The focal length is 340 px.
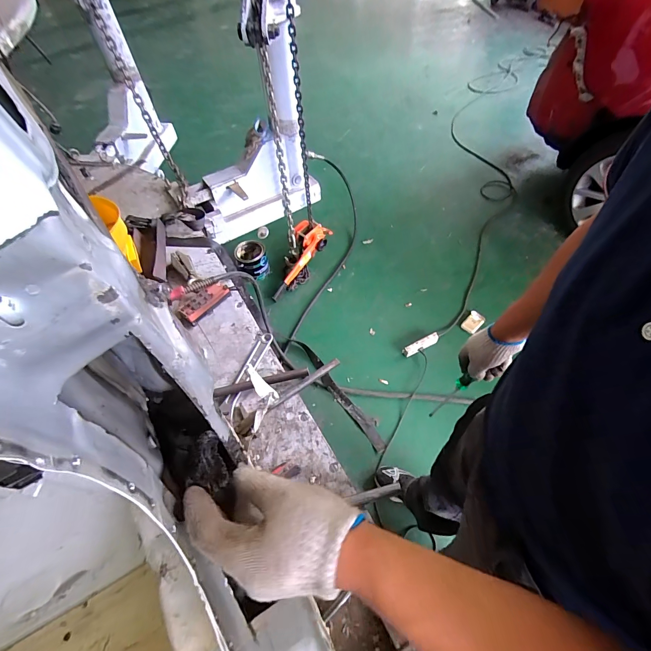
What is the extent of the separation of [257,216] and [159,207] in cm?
41.8

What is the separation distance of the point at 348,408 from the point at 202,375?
118.9 centimetres

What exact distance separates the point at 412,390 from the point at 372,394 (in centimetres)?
17.2

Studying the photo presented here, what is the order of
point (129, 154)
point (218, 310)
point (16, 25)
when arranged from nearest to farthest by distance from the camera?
point (16, 25)
point (218, 310)
point (129, 154)

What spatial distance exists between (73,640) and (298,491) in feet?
1.183

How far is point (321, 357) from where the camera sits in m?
1.520

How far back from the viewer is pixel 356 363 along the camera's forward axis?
4.937 feet

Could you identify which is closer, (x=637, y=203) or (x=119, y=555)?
(x=637, y=203)

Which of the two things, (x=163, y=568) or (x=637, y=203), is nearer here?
(x=637, y=203)

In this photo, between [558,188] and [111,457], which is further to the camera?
[558,188]

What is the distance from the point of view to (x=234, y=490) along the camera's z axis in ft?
1.072

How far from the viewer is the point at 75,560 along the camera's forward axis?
428 millimetres

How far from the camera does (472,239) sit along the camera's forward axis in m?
1.919

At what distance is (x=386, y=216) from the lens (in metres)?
2.032

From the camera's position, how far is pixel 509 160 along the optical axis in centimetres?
229.8

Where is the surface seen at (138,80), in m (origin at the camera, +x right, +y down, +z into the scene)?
(-0.932, -1.217, 1.676)

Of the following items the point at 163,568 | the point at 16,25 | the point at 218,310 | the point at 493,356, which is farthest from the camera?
the point at 218,310

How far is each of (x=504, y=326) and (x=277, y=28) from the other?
3.576ft

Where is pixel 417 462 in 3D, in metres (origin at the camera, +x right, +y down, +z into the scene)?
(0.342, 0.509, 1.256)

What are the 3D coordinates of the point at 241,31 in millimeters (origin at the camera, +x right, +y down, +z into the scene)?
(-256, -890, 1021)

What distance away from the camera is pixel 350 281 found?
1.783 m

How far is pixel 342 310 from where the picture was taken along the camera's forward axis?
1.658 meters

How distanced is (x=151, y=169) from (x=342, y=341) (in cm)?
141.6
